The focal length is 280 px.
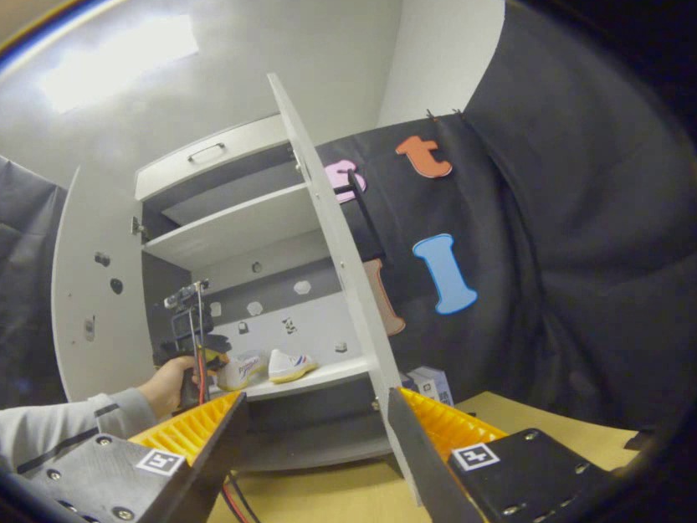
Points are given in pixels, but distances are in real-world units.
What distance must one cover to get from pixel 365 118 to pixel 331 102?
17.09 inches

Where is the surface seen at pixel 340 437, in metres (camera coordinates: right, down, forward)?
(-0.005, 0.449, 0.486)

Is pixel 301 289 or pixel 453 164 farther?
pixel 453 164

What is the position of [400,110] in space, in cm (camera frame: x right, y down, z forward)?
(45.0, -135.8, 179.1)

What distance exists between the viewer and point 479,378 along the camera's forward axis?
813 millimetres

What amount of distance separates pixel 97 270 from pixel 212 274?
454 millimetres

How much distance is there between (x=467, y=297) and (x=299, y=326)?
0.596m

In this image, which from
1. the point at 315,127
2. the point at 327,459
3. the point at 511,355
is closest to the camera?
the point at 327,459

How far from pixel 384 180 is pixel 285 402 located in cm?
99.9

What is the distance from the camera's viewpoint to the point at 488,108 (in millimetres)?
903

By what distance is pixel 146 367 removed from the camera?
0.413 metres

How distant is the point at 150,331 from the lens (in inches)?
19.15

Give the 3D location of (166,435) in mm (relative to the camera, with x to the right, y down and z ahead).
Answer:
(-72, 80, 67)

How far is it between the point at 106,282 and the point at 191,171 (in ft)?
1.377

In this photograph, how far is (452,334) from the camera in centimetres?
86.7

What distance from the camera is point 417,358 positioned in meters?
0.861

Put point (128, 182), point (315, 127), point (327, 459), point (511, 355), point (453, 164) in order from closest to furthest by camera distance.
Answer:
point (327, 459)
point (128, 182)
point (511, 355)
point (453, 164)
point (315, 127)

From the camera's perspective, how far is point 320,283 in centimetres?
79.6

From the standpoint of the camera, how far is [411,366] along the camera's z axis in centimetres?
85.6

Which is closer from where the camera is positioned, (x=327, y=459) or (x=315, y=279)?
(x=327, y=459)

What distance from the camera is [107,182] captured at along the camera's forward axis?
0.451 m

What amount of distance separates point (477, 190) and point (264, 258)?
0.892m

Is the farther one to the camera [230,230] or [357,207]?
[357,207]
